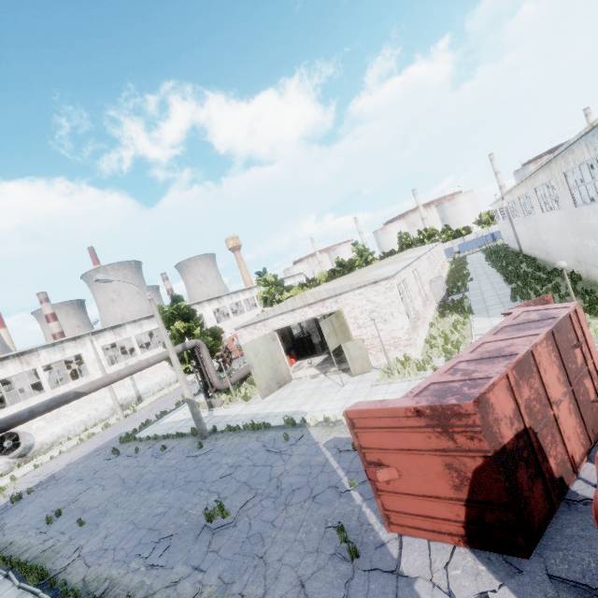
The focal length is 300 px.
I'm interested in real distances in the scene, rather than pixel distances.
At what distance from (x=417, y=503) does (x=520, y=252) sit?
44362 millimetres

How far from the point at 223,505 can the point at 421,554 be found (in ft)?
21.1

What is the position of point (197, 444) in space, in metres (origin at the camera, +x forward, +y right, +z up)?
(16.03, -5.44, -7.79)

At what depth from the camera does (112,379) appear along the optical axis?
16.9 meters

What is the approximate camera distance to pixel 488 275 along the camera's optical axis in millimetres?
33844

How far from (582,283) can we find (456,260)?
142 feet

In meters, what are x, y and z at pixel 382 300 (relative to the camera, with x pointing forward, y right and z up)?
(17.50, 4.89, -0.08)

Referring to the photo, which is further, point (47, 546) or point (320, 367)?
point (320, 367)

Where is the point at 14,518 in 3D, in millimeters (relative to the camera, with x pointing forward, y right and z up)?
(16109, -15329, -11805)

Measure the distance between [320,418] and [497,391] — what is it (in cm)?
977

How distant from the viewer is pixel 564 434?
665 centimetres

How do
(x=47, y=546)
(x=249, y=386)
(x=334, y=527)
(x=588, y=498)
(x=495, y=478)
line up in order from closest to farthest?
(x=495, y=478) → (x=588, y=498) → (x=334, y=527) → (x=47, y=546) → (x=249, y=386)

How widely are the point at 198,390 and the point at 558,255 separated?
33282 millimetres

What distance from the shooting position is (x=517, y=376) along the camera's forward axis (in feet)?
20.3

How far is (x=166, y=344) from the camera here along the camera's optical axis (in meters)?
16.9

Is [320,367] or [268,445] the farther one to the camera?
[320,367]

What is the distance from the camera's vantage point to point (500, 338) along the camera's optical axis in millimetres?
7562

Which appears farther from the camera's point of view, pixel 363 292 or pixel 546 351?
pixel 363 292

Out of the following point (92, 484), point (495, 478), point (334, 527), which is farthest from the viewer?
point (92, 484)

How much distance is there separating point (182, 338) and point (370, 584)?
20.9 metres

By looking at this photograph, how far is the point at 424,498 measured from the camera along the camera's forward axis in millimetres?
6281

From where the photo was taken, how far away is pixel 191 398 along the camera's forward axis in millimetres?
17047

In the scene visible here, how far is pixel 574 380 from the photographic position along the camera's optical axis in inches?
288
